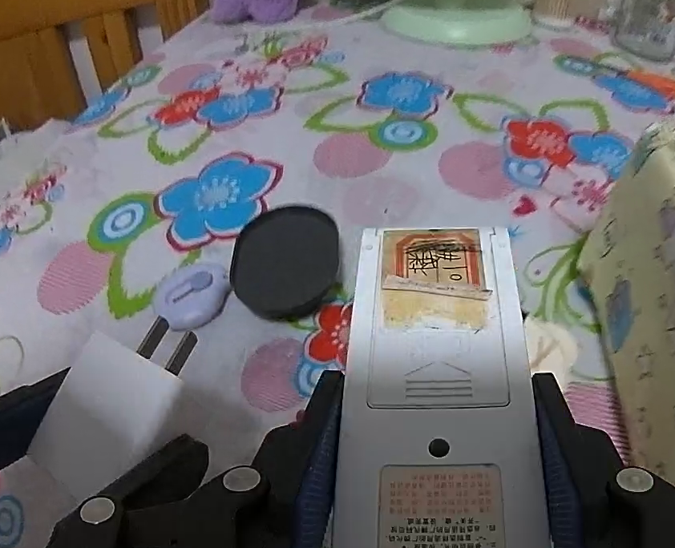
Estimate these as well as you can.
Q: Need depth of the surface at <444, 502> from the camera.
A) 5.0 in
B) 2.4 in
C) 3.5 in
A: C) 3.5 in
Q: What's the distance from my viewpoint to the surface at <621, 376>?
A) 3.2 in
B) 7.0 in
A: B) 7.0 in
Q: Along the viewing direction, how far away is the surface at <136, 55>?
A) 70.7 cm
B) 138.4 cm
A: A) 70.7 cm
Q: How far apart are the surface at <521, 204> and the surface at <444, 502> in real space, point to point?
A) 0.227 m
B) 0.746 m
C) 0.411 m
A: A) 0.227 m
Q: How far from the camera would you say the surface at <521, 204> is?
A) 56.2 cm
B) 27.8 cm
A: B) 27.8 cm
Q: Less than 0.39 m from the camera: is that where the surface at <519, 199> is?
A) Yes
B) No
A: A) Yes
